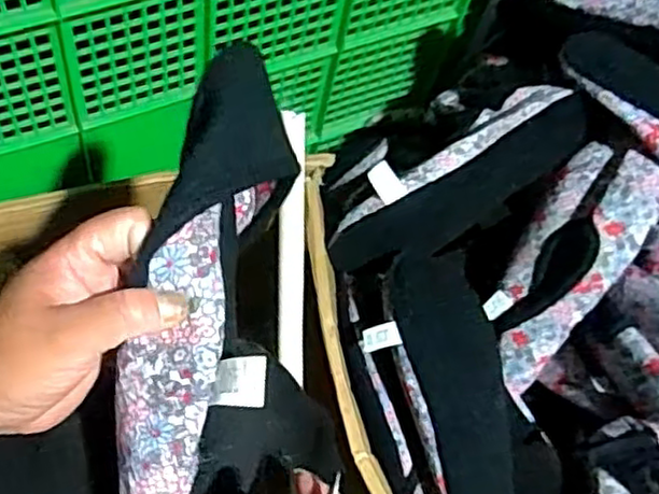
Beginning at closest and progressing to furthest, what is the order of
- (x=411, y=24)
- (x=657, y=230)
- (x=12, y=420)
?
(x=12, y=420), (x=657, y=230), (x=411, y=24)

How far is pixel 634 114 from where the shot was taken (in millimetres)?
647

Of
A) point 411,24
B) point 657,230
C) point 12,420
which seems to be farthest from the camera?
point 411,24

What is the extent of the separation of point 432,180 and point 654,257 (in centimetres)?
19.6

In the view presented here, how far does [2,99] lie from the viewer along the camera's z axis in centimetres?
66.0

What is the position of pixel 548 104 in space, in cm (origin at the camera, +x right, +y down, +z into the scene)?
(17.7, -11.7, 67.5)

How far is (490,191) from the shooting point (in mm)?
715

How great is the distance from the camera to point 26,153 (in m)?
0.721

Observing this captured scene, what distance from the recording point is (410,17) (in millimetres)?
876

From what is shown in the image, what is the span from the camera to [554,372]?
0.685m

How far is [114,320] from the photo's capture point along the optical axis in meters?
0.304

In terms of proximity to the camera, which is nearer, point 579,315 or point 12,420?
point 12,420

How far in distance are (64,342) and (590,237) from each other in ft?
1.591

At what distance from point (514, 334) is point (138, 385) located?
43.2 cm

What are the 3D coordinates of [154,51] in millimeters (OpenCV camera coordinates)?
(-172, -189, 713)

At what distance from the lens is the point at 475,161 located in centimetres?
69.1

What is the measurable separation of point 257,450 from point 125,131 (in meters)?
0.460

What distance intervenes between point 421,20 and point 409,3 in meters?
0.037

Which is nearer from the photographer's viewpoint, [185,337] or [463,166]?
[185,337]

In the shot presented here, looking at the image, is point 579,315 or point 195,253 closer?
point 195,253

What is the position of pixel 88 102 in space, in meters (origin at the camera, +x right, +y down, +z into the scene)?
(-0.241, -0.144, 0.719)

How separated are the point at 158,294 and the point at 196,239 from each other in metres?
0.030

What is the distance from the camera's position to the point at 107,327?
0.303m
